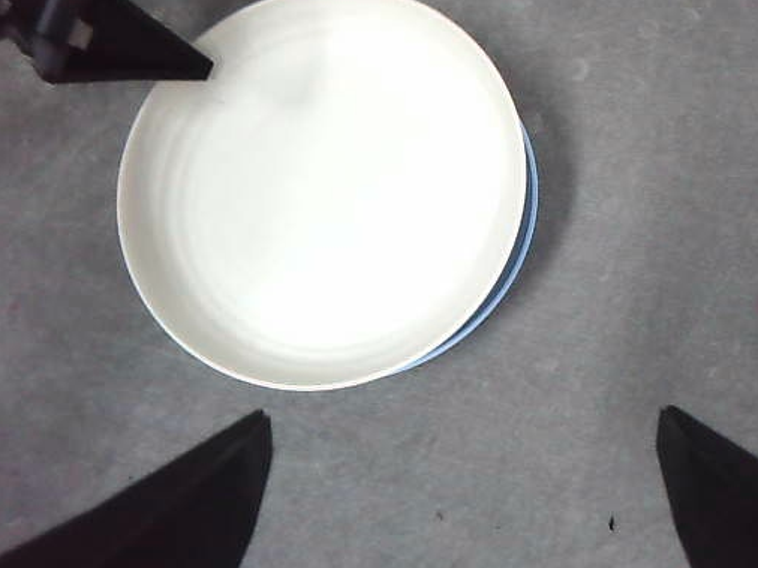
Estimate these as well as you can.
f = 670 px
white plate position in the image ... (325, 189)
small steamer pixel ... not visible
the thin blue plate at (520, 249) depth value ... 34.6 centimetres
